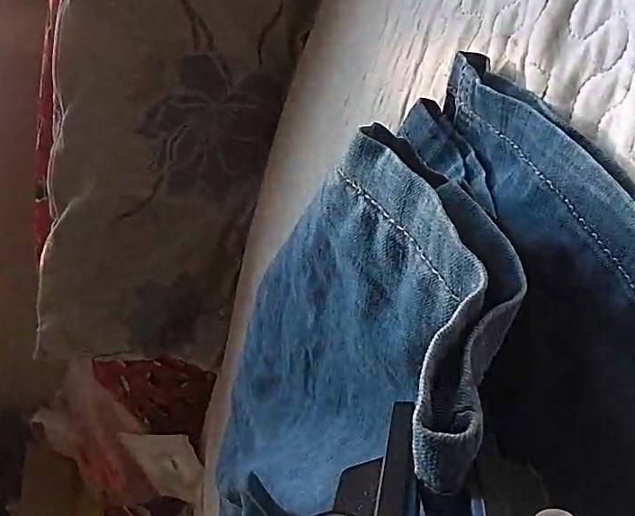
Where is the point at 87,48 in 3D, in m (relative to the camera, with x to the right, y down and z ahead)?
(-0.223, -0.193, 0.465)

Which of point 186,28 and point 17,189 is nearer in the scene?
point 186,28

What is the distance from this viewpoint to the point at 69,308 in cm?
61.8

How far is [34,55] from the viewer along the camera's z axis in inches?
30.31

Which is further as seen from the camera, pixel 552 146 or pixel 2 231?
pixel 2 231

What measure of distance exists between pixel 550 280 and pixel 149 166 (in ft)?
1.530

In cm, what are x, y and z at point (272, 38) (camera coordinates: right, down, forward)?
(-4.8, -20.3, 48.9)

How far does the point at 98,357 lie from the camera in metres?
0.681

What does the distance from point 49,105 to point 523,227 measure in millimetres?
599

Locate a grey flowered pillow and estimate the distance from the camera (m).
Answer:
(160, 89), 0.490 m

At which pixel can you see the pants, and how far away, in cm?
[593,268], 12.7 cm

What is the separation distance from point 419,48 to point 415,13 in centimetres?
2.5

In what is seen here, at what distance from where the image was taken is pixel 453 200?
150mm

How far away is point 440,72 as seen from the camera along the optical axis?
0.233 m

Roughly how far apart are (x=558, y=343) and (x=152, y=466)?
931 mm

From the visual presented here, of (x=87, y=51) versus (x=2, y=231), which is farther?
(x=2, y=231)

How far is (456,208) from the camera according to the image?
14.8 cm

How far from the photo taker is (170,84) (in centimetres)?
48.8

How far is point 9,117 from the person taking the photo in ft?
2.687
